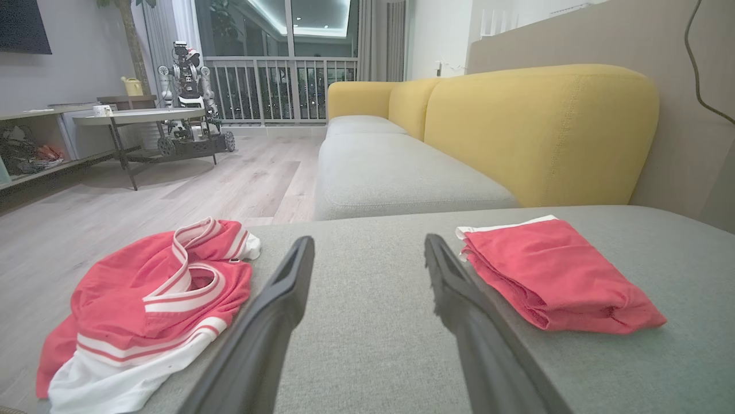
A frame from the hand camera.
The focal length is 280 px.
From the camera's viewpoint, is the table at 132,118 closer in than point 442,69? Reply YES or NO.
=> YES.
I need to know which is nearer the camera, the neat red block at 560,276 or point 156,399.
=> Point 156,399.
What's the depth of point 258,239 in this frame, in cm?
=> 43.9 cm.
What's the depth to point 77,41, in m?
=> 2.206 m.
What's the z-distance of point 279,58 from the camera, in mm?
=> 3692 mm.
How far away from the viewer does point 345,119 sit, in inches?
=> 99.2 in.
